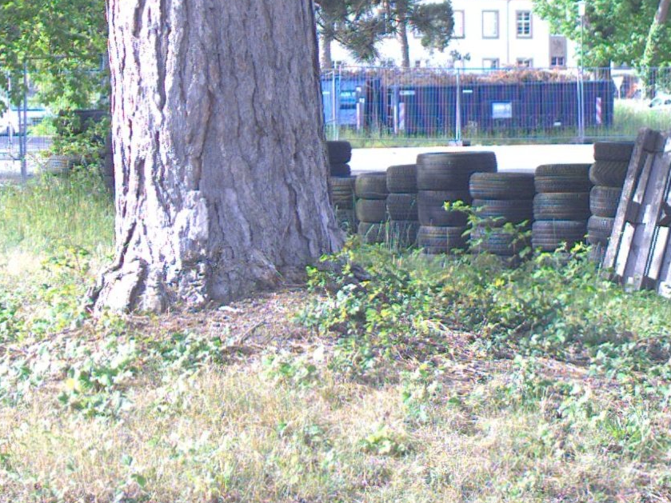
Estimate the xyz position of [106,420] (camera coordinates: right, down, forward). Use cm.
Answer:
(-80, 59, 958)

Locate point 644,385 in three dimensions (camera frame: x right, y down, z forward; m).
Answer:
(1.13, 0.49, 10.19)

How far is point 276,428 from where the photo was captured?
9.44m

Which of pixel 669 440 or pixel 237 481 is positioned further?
pixel 669 440

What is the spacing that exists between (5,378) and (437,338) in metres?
1.72

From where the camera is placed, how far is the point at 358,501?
8620 mm

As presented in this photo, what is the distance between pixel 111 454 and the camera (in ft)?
29.2

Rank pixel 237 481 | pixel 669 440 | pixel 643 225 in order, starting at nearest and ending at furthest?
pixel 237 481
pixel 669 440
pixel 643 225

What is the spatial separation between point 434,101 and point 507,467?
6296 centimetres

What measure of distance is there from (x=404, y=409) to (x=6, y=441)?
4.67ft

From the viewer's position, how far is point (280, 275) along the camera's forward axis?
1152 centimetres

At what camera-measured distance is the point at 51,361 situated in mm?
11193

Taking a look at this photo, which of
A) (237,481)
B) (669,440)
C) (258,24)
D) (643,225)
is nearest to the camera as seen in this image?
(237,481)

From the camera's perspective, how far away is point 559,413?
32.4ft

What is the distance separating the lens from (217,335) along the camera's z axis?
11152mm

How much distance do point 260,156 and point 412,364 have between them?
64.1 inches

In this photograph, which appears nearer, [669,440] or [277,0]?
[669,440]

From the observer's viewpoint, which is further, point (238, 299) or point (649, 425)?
point (238, 299)

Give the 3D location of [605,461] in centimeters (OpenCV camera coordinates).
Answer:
(89, 68, 913)

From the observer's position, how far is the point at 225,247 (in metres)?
11.5

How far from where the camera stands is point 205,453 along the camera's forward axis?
885 cm

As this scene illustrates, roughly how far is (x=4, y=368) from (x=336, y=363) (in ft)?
5.57

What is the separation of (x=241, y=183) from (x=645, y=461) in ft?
9.64
